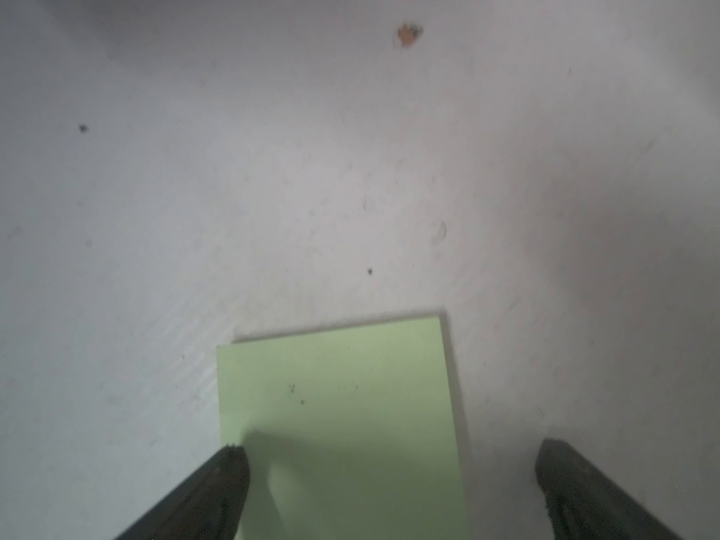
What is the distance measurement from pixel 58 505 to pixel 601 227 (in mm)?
208

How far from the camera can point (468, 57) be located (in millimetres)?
116

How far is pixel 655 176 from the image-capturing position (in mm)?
106

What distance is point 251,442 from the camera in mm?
100

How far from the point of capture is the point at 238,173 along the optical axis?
0.376 ft

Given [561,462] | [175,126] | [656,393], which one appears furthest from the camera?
[175,126]

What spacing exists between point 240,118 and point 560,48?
123mm

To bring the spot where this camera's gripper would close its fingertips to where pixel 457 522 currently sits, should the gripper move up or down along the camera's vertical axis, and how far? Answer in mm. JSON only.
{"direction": "down", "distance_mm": 22}

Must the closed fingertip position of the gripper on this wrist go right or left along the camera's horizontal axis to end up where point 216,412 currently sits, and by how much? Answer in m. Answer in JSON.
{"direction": "left", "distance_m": 0.056}

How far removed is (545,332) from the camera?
0.10 metres

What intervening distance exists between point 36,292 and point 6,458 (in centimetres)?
5.5

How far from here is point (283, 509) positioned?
9.8cm

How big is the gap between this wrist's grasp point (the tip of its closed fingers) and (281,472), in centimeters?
3.4

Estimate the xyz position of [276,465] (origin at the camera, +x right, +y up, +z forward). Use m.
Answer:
(-0.028, -0.061, 0.100)

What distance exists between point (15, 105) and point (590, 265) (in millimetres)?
230

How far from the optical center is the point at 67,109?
0.406ft

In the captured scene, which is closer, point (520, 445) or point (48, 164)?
point (520, 445)

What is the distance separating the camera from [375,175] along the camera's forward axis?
112mm

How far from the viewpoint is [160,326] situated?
10.9 cm

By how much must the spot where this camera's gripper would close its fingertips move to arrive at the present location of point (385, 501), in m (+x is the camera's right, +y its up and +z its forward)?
(0.003, -0.018, 0.004)

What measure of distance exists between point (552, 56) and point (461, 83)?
0.04 metres

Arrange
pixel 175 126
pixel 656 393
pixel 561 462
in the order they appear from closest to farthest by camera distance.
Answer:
1. pixel 561 462
2. pixel 656 393
3. pixel 175 126

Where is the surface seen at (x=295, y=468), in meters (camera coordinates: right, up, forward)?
(-0.022, -0.062, 0.099)

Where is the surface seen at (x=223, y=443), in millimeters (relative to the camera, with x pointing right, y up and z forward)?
(-46, -54, 100)

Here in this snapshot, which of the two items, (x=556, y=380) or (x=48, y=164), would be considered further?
(x=48, y=164)

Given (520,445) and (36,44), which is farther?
(36,44)

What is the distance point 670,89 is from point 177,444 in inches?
8.29
